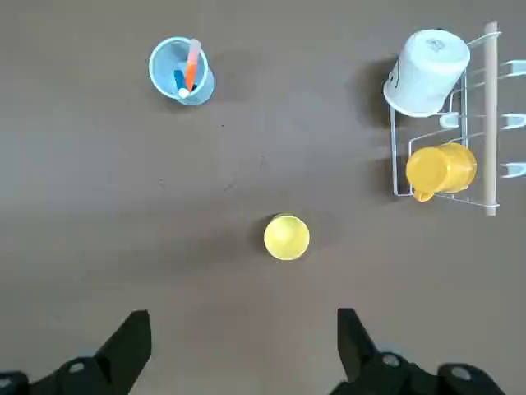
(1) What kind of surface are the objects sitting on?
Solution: They are on a plain, smooth grey-brown surface.
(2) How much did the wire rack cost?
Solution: The photo doesn't show what the rack cost, so I can't tell.
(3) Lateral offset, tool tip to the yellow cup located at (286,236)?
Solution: Right 4.5 cm
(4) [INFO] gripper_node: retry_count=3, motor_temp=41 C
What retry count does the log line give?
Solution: 3 retries
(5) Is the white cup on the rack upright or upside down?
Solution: Upside down
